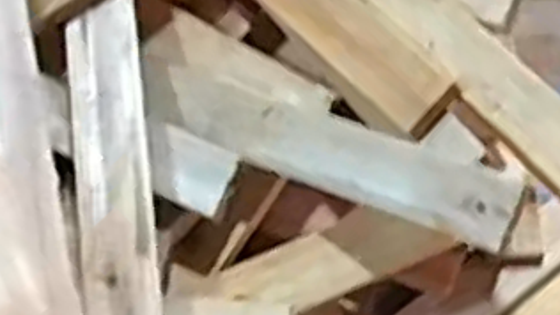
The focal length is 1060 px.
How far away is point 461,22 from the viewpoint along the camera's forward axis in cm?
61.2

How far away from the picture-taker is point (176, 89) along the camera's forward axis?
0.634m

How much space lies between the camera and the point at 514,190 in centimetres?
55.1

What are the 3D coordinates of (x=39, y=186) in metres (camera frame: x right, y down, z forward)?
(-0.131, 0.016, 0.588)

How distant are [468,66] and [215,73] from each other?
0.492 feet

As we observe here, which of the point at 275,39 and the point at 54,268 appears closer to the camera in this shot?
the point at 54,268

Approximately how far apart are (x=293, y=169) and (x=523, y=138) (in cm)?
13.0

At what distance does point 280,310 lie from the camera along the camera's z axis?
579 millimetres

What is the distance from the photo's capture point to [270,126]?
616 millimetres

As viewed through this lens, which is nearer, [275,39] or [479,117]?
[479,117]

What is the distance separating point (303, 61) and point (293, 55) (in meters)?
0.011

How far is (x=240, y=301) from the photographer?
0.589 m

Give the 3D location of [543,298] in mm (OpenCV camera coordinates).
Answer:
(169, 90, 671)

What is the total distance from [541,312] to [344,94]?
0.629 ft

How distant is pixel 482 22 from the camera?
0.616m

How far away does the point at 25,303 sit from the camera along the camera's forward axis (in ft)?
1.724

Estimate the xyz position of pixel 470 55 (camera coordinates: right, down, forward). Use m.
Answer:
(0.108, -0.057, 0.597)

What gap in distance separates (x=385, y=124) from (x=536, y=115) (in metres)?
0.085

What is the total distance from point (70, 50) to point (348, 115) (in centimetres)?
17.0

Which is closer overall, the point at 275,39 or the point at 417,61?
the point at 417,61

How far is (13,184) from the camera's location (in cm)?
56.9
